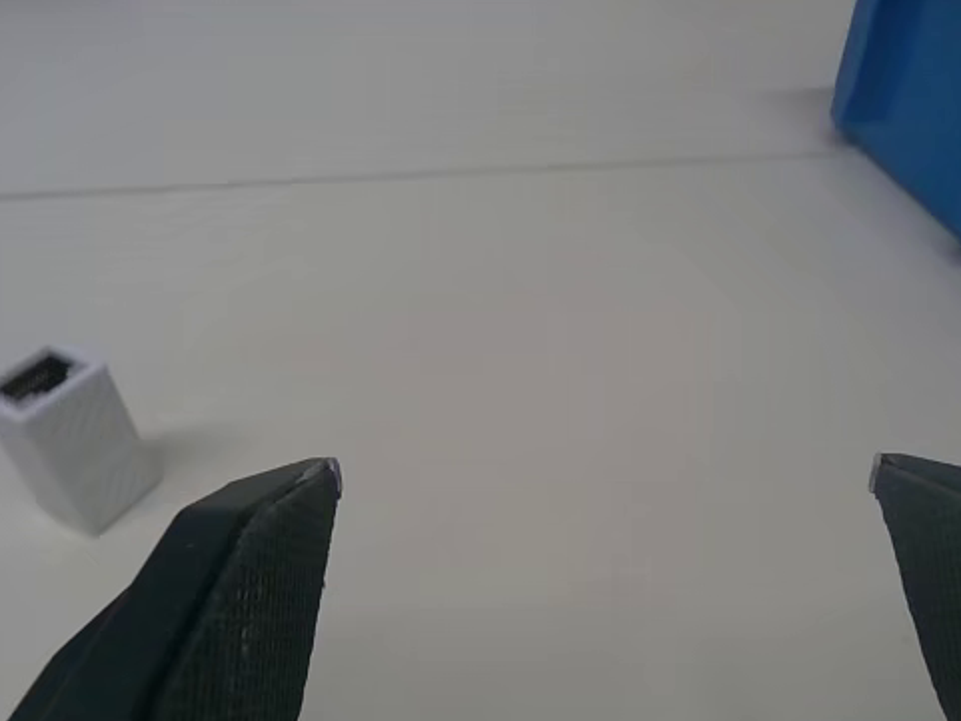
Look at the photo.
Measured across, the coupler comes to three centimetres.
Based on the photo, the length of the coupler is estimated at four centimetres.
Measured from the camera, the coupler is eighteen centimetres away.
